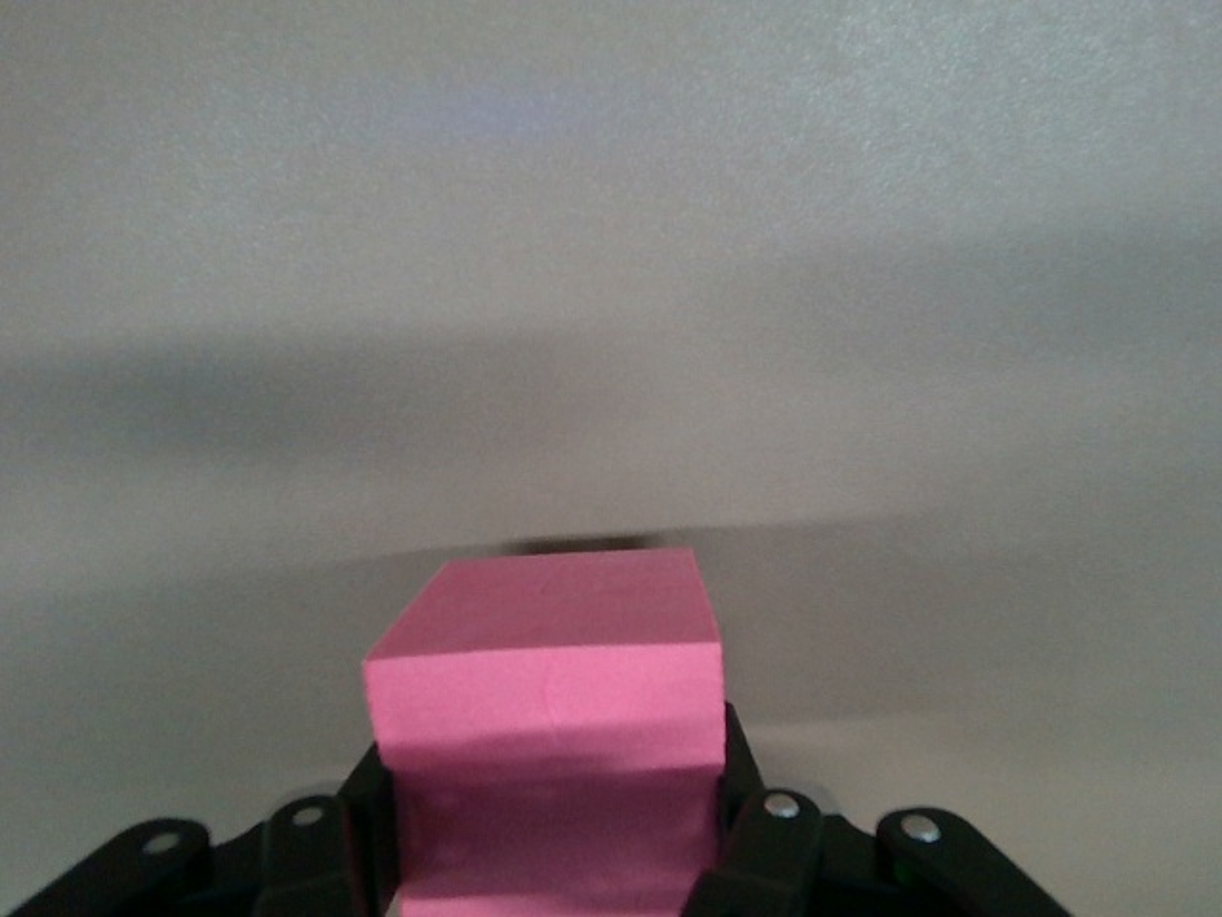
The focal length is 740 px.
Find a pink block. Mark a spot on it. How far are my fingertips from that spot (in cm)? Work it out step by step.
Where the fingertips would meet: pixel (567, 730), depth ≈ 16.4 cm
Pink block: pixel (545, 688), depth ≈ 11.6 cm
Ahead = object depth - fingertip depth = 11.6 - 16.4 = -4.8 cm
Right of the fingertips ≈ 0.0 cm
Down from the fingertips ≈ -2.4 cm
Total distance = √(ahead² + right² + down²) = √((-4.8)² + 0.0² + (-2.4)²) = 5.4 cm
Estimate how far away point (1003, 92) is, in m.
0.160
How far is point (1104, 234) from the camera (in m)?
0.169
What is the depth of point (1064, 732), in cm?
20.9
